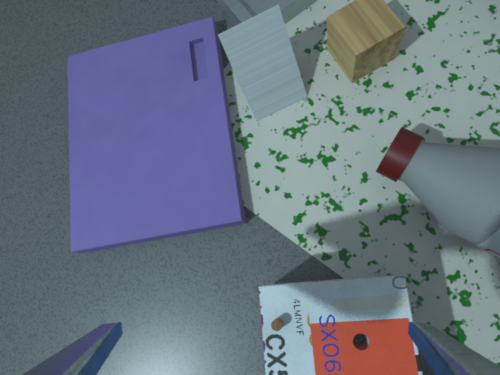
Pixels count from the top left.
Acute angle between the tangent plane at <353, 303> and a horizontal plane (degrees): 0°
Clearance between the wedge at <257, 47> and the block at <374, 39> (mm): 29 mm
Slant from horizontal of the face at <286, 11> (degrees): 89°
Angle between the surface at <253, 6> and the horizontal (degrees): 0°
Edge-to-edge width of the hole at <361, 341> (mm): 7 mm
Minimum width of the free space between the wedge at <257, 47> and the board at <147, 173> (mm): 10 mm
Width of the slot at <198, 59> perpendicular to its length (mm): 11 mm
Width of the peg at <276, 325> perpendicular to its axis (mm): 5 mm
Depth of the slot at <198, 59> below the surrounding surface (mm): 4 mm
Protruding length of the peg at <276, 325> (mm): 7 mm
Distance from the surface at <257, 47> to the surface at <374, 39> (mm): 73 mm
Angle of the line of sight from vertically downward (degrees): 18°
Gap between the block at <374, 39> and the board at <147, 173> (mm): 79 mm
